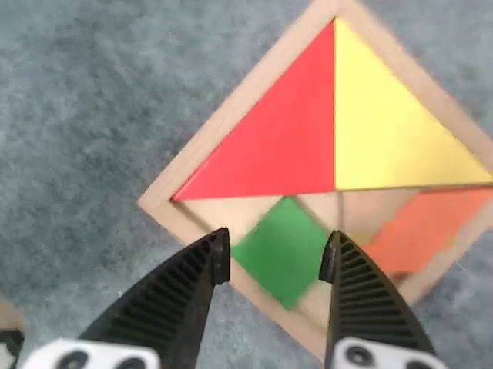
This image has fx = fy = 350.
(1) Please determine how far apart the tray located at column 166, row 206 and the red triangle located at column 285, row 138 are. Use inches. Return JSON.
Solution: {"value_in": 2}
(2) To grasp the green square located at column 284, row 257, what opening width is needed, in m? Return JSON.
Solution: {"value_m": 0.04}
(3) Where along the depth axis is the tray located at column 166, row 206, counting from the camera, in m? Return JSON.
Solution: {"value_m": 0.15}
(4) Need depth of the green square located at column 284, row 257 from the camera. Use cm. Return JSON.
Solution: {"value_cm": 15}
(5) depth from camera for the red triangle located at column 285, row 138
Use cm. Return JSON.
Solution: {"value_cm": 14}
